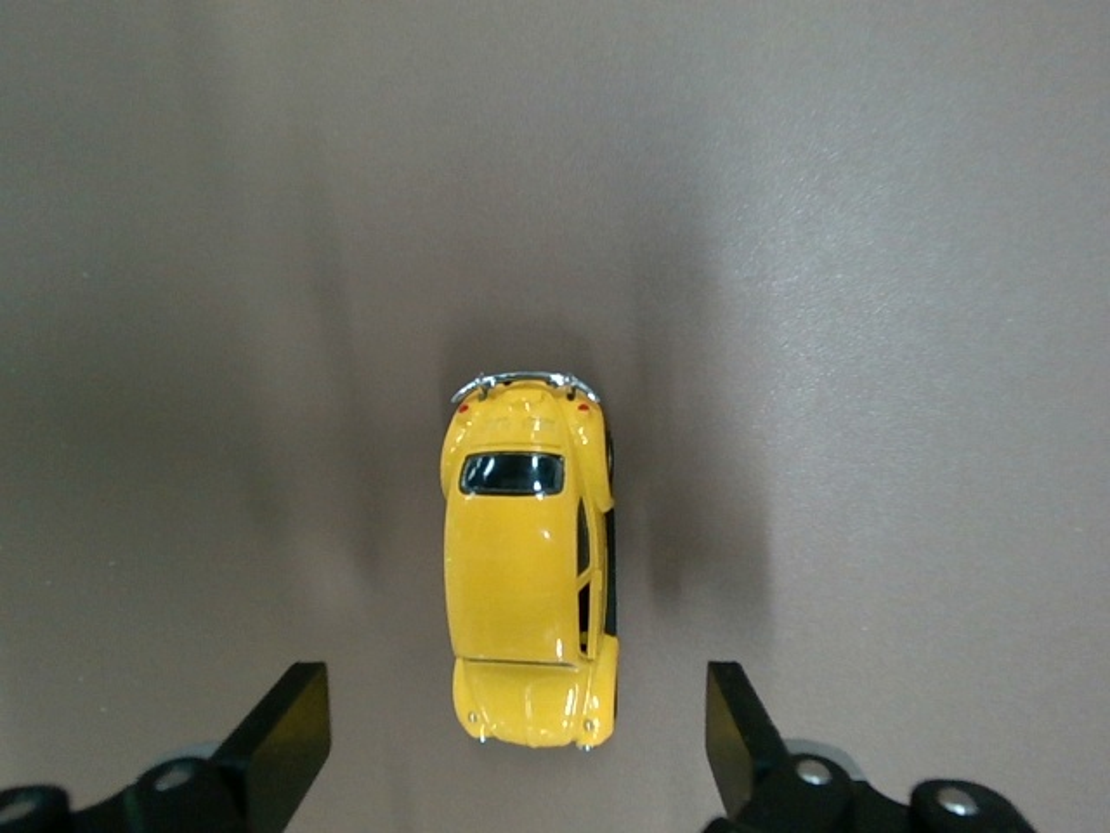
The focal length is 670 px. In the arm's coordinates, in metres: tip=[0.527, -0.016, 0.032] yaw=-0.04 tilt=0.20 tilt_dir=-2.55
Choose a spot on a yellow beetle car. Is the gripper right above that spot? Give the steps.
Yellow beetle car: pixel (526, 464)
Going straight down, the gripper lands at: (522, 667)
Offset right in the image ≈ 0.001 m
Offset up in the image ≈ 0.050 m
Image right, in the arm's axes = (cos(yaw), sin(yaw)) = (cos(-0.04), sin(-0.04)) = (0.999, -0.040)
Image up, in the arm's axes = (-sin(yaw), cos(yaw)) = (0.040, 0.999)
Move = offset right × image right + offset up × image up = 0.001 × (0.999, -0.040) + 0.050 × (0.040, 0.999) = (0.003, 0.050) m
Goal = tip + move = (0.527, -0.016) + (0.003, 0.050) = (0.530, 0.034) m
Length of the move = √(0.003² + 0.050²) = 0.050 m
Lined up (within 0.02 m)? 0.050 ≥ 0.02, so no
